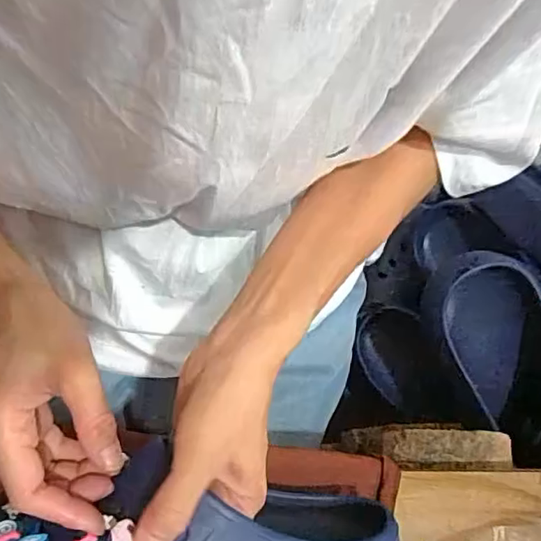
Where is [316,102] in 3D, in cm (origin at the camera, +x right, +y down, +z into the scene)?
(1.8, -7.0, 27.8)

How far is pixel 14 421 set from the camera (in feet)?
0.81

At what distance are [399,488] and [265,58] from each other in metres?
0.29

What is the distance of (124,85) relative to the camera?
0.26 m

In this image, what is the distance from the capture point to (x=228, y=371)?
267 mm

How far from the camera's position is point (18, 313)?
0.27 meters

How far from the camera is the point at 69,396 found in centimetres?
26.7

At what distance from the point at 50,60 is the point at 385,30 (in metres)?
0.14

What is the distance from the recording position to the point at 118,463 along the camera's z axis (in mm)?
274

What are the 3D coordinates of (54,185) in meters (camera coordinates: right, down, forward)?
(-0.131, -0.046, 0.337)

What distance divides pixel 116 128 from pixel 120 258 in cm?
13.9

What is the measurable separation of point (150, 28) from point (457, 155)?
20.4cm

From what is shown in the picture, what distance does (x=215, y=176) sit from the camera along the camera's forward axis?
301 millimetres

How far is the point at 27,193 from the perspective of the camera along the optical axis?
345 mm

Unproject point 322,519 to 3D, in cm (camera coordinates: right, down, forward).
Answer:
(3.4, 16.5, 34.2)

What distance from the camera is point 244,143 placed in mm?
285
